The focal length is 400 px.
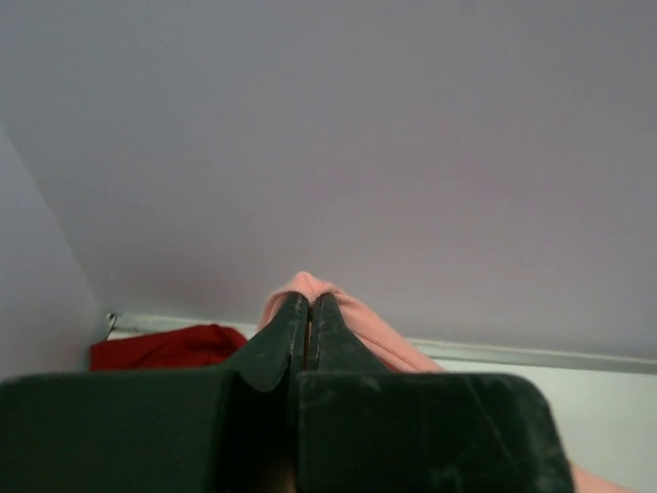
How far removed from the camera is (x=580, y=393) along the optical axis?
2.392ft

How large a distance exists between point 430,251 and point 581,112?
246 millimetres

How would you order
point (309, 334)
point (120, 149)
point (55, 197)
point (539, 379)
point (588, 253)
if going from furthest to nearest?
point (539, 379) > point (588, 253) > point (55, 197) > point (120, 149) > point (309, 334)

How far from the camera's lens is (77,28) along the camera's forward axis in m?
0.361

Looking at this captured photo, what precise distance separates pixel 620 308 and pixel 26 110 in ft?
2.877

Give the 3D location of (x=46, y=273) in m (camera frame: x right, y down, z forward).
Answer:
(-0.384, 0.029, 0.536)

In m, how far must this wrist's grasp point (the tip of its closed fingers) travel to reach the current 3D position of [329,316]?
0.039

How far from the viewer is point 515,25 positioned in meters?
0.346

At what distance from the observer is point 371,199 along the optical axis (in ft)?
1.658

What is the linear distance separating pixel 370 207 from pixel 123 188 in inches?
12.29

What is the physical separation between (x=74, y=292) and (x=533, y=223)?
0.668m

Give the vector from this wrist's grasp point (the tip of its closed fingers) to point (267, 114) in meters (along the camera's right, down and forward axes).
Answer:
(-0.062, -0.161, 0.273)

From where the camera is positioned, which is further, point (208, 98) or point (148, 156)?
point (148, 156)

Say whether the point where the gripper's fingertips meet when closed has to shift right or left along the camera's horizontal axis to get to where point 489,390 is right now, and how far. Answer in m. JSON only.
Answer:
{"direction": "right", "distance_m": 0.019}

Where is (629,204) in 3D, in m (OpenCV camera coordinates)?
(0.370, -0.059, 0.493)

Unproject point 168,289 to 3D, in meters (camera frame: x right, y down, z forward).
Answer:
(-0.267, 0.060, 0.656)

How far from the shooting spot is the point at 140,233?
0.563 meters

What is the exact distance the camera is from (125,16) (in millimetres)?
353

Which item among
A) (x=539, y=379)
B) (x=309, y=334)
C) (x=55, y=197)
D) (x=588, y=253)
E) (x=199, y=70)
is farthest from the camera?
(x=539, y=379)

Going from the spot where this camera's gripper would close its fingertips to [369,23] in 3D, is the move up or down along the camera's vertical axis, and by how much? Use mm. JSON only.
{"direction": "up", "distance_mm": 217}

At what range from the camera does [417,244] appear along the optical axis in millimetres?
562

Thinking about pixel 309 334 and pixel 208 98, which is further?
pixel 208 98

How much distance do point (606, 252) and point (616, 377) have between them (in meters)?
0.356

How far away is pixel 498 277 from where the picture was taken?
2.007ft

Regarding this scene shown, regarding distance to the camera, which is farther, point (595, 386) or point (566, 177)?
point (595, 386)

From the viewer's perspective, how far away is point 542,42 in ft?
1.168

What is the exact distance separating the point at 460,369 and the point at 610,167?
422 mm
